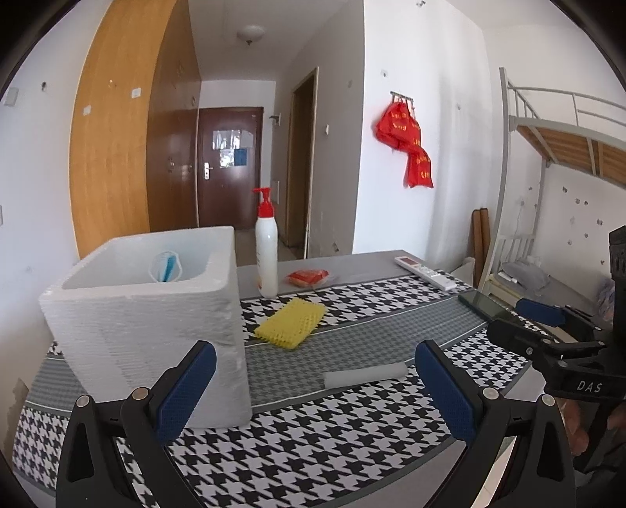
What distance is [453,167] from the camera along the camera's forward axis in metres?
1.63

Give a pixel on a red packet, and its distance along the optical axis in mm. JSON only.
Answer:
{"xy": [308, 278], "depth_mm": 486}

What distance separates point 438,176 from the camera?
1606 mm

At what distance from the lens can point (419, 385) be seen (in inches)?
10.18

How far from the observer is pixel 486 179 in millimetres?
1847

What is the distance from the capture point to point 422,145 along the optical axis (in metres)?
1.45

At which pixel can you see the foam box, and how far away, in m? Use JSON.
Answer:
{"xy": [149, 332], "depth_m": 0.133}

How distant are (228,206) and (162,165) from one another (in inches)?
88.79

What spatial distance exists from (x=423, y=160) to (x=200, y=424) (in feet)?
5.69

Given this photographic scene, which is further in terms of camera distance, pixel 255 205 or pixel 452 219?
pixel 255 205

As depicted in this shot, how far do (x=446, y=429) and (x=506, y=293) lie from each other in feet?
4.55

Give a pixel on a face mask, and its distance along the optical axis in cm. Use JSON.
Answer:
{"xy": [166, 267], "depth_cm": 23.1}

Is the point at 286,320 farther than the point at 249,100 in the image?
No

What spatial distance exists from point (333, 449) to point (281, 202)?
316.3 cm

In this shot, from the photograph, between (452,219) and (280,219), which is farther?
(280,219)

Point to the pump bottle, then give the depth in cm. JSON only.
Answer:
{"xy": [267, 250], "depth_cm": 40.6}

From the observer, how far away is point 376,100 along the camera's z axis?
3.957ft

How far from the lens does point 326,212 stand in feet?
6.22

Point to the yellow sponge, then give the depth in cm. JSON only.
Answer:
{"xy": [290, 322], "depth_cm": 35.7}

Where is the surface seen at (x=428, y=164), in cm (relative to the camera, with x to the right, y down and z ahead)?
(78.6, -74.3, 141.3)

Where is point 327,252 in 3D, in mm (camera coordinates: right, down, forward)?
(102, -163, 1962)

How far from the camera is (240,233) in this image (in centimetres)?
360.9
